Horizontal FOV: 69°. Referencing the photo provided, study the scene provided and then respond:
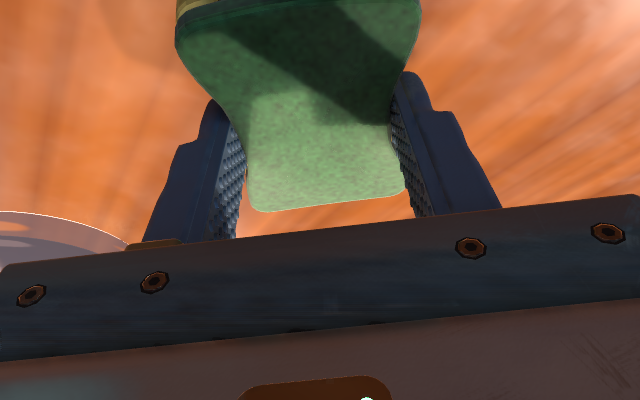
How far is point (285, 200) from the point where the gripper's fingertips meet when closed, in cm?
4.2

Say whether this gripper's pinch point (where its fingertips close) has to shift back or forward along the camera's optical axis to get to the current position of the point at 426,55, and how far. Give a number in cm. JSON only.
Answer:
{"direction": "forward", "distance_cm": 4.8}

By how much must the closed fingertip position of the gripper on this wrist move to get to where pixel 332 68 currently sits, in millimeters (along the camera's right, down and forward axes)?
(5, -5, -34)

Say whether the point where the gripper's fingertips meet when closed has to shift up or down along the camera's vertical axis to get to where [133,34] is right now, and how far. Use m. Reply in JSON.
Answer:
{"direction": "up", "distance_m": 0.036}

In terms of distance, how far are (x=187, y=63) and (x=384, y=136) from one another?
0.07 metres

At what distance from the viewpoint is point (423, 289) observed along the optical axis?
67 mm

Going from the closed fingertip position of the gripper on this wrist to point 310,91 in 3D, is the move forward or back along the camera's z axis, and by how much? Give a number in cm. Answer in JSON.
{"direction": "back", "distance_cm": 2.7}

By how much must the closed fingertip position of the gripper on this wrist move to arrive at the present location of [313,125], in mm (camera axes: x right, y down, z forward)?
(0, 8, -13)

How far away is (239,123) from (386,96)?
0.147 ft

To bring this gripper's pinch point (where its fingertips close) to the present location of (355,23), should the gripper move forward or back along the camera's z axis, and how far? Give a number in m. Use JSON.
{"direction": "back", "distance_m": 0.046}

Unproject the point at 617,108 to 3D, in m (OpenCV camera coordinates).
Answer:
(0.162, -0.050, 0.251)

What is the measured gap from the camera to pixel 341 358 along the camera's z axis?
59mm

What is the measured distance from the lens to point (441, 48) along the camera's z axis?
206mm

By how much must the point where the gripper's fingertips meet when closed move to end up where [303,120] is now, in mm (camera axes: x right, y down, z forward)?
(-4, 7, -16)

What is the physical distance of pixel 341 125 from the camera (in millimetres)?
148

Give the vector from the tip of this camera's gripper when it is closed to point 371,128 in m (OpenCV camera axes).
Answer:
(0.018, 0.009, -0.013)

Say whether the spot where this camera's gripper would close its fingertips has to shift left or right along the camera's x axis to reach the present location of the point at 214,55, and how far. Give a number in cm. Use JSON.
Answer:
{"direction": "left", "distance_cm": 2.6}

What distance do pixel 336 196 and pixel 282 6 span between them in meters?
0.09

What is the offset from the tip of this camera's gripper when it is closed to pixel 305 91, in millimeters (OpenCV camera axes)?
(-3, 0, -27)

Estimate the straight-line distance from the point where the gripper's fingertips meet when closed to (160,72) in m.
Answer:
0.09
